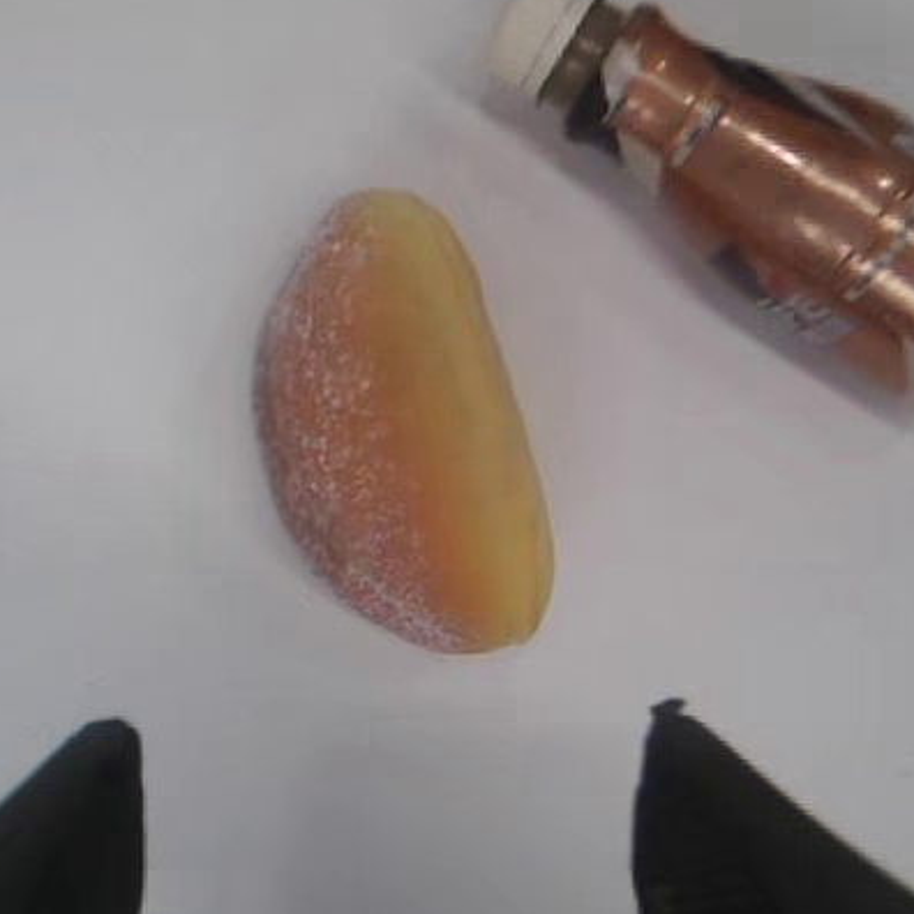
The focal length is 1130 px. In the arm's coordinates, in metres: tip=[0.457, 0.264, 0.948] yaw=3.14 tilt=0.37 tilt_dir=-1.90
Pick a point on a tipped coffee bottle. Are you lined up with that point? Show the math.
Tipped coffee bottle: at (832, 197)
Going straight down, the gripper lands at: (293, 605)
Error right in the image ≈ 0.125 m
Error up in the image ≈ 0.102 m
Image right, in the arm's axes = (cos(yaw), sin(yaw)) = (cos(3.14), sin(3.14)) = (-1.000, 0.002)
Image up, in the arm's axes = (-sin(yaw), cos(yaw)) = (-0.002, -1.000)
Move = error right · image right + error up · image up = 0.125 · (-1.000, 0.002) + 0.102 · (-0.002, -1.000) = (-0.125, -0.102) m
Target = tip + move = (0.457, 0.264) + (-0.125, -0.102) = (0.332, 0.162) m
Distance to move = √((-0.125)² + (-0.102)²) = 0.161 m
Lined up (within 0.02 m)? 0.161 ≥ 0.02, so no
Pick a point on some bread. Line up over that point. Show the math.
Bread: at (405, 421)
Going straight down, the gripper lands at: (293, 605)
Error right in the image ≈ 0.021 m
Error up in the image ≈ 0.047 m
Image right, in the arm's axes = (cos(yaw), sin(yaw)) = (cos(3.14), sin(3.14)) = (-1.000, 0.002)
Image up, in the arm's axes = (-sin(yaw), cos(yaw)) = (-0.002, -1.000)
Move = error right · image right + error up · image up = 0.021 · (-1.000, 0.002) + 0.047 · (-0.002, -1.000) = (-0.021, -0.047) m
Target = tip + move = (0.457, 0.264) + (-0.021, -0.047) = (0.436, 0.217) m
Distance to move = √((-0.021)² + (-0.047)²) = 0.051 m
Lined up to begin with (within 0.02 m)? 0.051 ≥ 0.02, so no
